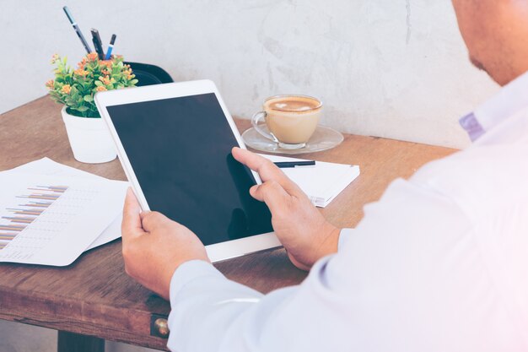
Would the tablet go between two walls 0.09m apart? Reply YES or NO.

NO.

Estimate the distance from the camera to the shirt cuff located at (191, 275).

Looks like 1.04m.

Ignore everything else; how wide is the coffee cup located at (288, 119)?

0.08m

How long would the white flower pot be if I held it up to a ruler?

Probably 0.09m.

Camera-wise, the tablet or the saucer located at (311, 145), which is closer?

The tablet is in front.

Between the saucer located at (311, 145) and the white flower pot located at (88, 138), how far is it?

I get 0.31m.

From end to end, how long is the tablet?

About 0.23m, I think.

